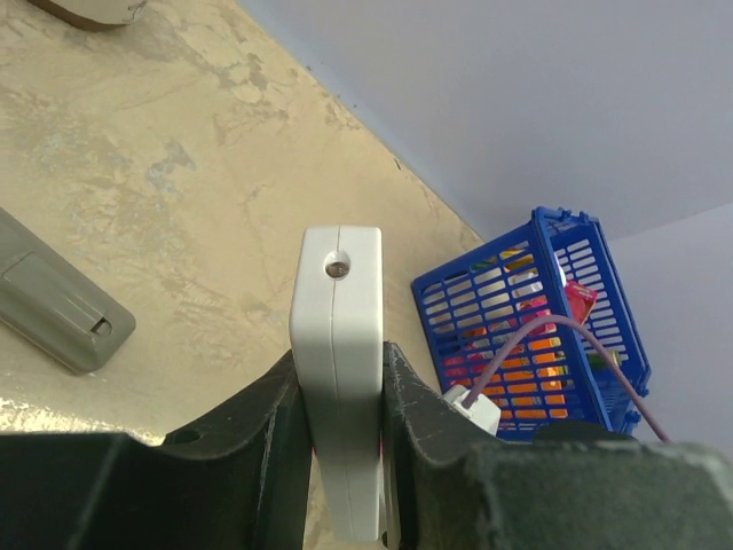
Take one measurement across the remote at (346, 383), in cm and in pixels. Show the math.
True size ~ 1.9 cm
Endpoints: (301, 384), (383, 383)
Apparent size = sqrt((383 - 301)**2 + (384 - 383)**2) = 82 px
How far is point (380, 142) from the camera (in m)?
0.69
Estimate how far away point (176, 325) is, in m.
0.35
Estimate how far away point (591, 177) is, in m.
0.79
